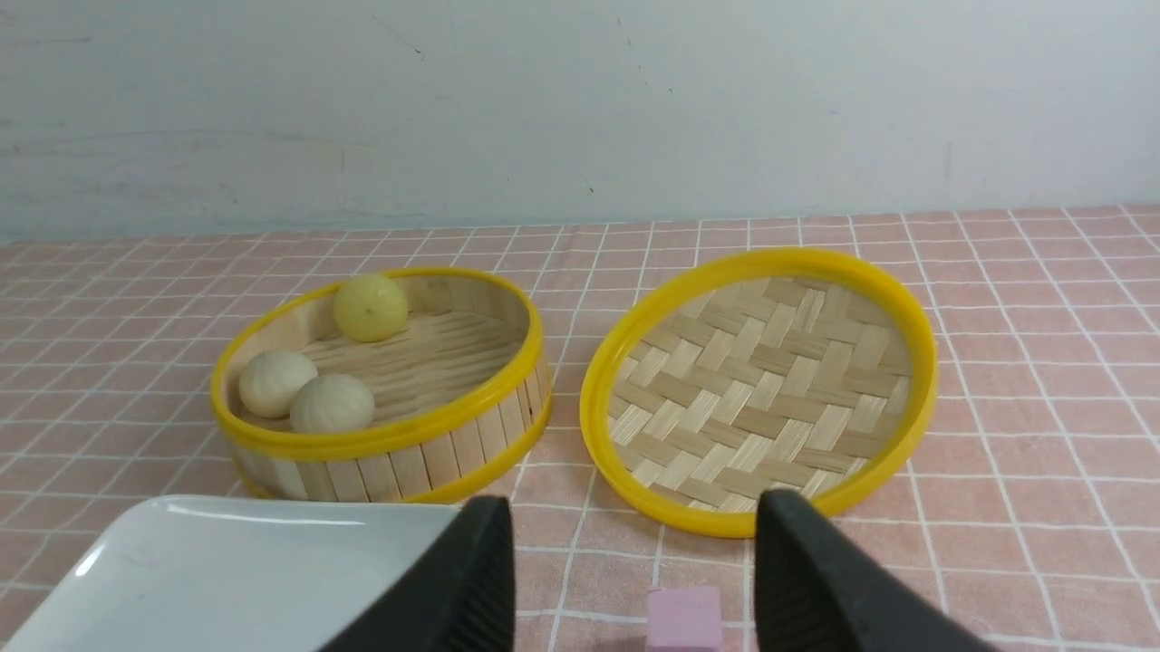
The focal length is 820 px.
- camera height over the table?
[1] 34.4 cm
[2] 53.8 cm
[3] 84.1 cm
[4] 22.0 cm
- 1
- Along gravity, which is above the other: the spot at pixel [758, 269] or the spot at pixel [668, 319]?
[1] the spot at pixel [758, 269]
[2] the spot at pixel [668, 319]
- 1
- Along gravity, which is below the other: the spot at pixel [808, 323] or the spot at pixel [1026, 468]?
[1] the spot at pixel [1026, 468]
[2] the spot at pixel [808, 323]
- 1
